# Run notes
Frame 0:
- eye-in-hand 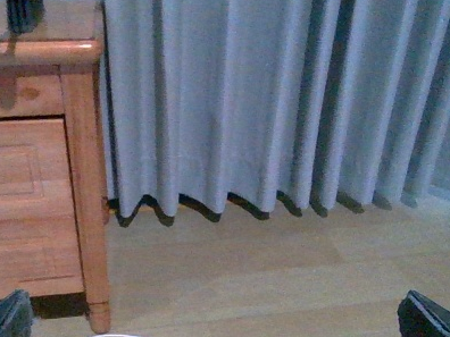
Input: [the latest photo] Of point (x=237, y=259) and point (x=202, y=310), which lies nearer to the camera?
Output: Point (x=202, y=310).
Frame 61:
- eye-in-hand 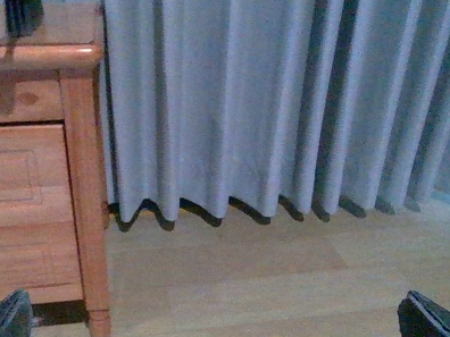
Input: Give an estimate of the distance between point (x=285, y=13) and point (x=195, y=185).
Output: 15.2 inches.
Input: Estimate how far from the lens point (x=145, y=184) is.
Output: 37.6 inches.
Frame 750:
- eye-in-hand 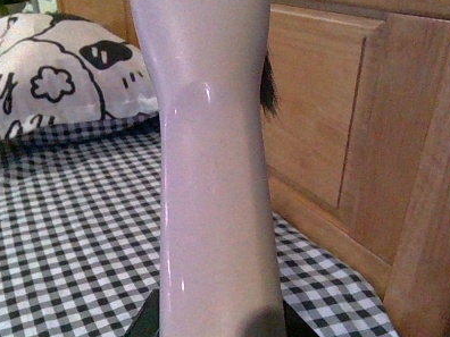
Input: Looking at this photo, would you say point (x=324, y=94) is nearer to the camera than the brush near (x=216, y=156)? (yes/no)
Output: No.
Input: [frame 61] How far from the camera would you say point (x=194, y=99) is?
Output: 36.3 inches.
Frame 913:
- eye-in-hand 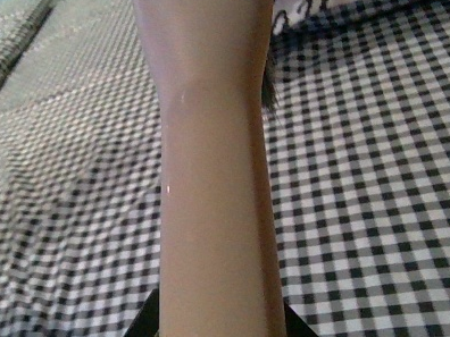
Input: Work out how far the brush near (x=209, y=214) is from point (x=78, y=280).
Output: 18.6 inches.
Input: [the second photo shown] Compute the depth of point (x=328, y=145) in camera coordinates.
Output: 40.0 inches.
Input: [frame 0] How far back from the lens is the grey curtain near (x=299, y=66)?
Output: 37.2 inches.
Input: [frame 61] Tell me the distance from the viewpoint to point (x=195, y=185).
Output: 39.0 inches.
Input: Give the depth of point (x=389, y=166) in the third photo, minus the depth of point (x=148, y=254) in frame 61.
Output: -23.4 inches.
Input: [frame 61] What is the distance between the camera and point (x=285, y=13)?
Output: 35.0 inches.
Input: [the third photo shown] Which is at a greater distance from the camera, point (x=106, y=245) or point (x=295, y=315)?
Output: Point (x=106, y=245).
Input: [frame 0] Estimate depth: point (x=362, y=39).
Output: 37.2 inches.
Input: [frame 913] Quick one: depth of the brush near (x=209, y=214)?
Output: 3.3 inches.
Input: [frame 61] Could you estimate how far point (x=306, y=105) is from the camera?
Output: 38.1 inches.
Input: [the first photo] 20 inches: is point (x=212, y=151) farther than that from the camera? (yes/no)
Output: Yes.
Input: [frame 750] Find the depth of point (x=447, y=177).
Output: 14.2 inches.
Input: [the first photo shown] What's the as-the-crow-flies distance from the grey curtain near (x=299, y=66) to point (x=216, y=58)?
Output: 6.6 inches.
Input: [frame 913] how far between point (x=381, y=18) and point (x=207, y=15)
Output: 24.7 inches.
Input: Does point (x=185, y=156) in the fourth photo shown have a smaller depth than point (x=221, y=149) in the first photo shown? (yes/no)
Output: Yes.
